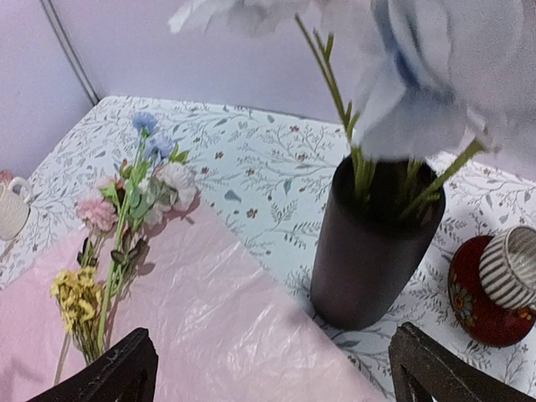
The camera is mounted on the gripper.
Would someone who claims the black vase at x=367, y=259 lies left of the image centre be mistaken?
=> yes
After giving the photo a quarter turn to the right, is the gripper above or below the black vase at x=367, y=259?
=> above
